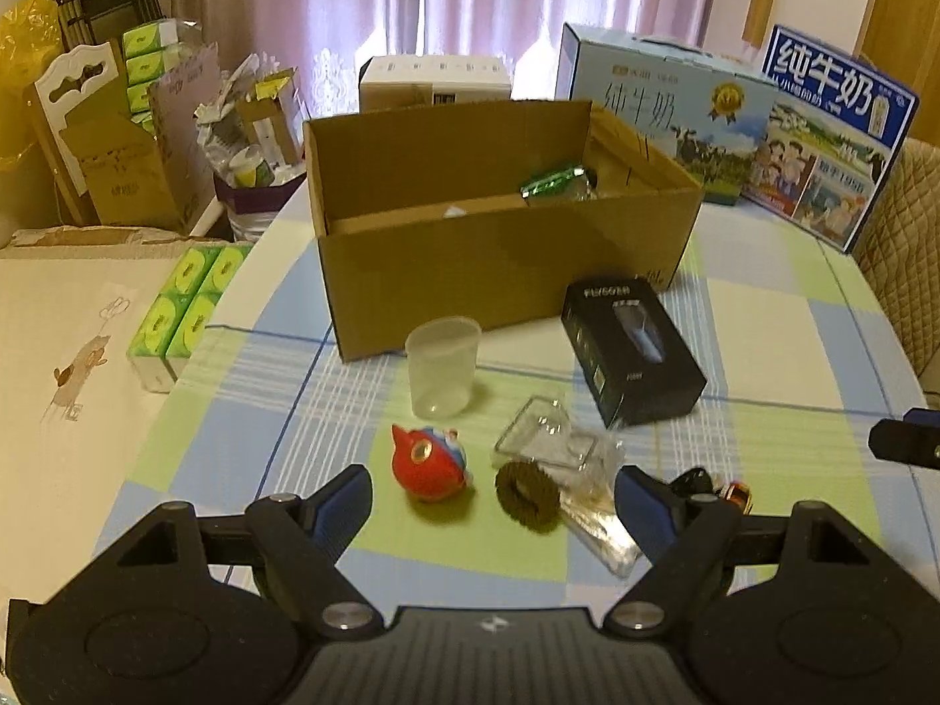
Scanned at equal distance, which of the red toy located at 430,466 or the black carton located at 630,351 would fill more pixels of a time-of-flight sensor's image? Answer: the black carton
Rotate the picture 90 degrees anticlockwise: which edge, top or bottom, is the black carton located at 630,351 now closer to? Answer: top
